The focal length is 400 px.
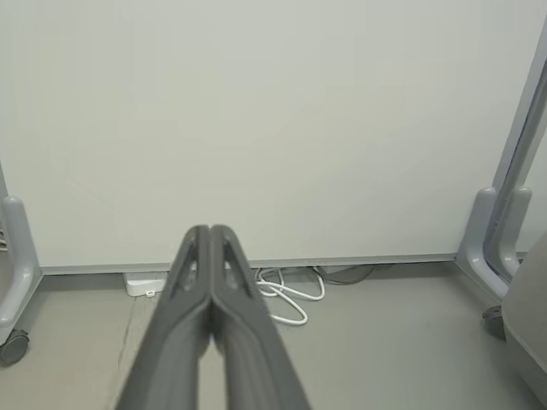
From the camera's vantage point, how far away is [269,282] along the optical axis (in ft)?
2.940

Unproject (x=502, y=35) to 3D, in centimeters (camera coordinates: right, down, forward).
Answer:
(39.3, -29.3, 72.9)

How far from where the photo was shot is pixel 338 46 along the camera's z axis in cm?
68.6

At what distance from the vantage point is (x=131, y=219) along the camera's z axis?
766 mm

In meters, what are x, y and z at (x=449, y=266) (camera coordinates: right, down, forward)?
(0.435, 0.153, 1.041)

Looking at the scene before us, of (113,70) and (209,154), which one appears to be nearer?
(113,70)

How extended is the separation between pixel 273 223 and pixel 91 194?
36.9cm

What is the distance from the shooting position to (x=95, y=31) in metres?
0.602

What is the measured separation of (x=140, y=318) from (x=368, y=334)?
460 mm

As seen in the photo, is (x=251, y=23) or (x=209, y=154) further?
(x=209, y=154)

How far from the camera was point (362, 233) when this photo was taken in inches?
34.49

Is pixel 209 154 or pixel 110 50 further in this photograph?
pixel 209 154

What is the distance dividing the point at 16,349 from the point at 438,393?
744 mm

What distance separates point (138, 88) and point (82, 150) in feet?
0.517

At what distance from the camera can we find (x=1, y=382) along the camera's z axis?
614 mm

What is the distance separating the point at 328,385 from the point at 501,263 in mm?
503

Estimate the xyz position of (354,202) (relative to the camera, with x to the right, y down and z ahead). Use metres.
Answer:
(0.164, -0.005, 0.837)

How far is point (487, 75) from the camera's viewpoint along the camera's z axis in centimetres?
75.8

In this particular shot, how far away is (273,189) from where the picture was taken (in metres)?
0.790

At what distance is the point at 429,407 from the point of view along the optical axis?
671 millimetres

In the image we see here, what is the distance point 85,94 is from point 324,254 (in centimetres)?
57.8
